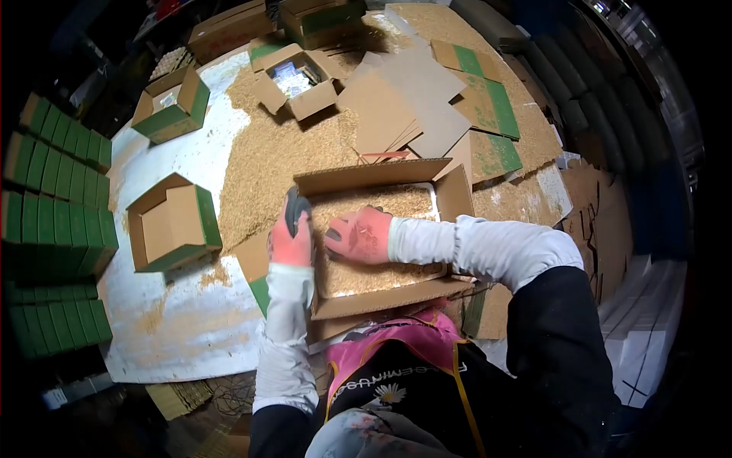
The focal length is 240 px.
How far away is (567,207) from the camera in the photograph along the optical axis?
0.68 metres

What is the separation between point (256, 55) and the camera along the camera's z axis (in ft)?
2.35

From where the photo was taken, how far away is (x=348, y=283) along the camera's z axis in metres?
0.40

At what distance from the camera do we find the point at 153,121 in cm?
53.5

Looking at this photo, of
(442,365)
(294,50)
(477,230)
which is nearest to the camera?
(442,365)

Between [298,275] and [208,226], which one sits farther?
[208,226]

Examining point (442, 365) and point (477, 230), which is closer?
point (442, 365)

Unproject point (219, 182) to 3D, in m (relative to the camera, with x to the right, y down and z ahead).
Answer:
(-0.434, -0.138, 0.648)

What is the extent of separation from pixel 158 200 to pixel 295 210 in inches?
20.75

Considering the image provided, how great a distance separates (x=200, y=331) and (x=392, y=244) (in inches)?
27.14

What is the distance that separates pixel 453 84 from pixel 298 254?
676mm

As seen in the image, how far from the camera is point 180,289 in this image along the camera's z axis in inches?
23.55

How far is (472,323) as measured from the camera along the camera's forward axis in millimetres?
1099

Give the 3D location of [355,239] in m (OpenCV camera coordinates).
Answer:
(-0.001, 0.019, 0.317)

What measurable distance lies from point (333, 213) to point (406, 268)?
0.531ft

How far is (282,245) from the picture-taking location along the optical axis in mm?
274

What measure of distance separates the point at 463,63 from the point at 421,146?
1.433 feet

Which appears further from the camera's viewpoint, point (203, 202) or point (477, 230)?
point (203, 202)

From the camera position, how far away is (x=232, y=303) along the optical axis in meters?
0.59

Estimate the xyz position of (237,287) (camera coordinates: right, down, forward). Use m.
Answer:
(-0.345, 0.181, 0.604)

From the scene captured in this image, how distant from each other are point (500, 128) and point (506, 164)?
0.12m

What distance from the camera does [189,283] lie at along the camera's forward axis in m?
0.60

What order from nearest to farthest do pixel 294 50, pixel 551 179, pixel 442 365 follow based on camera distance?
pixel 442 365 < pixel 294 50 < pixel 551 179
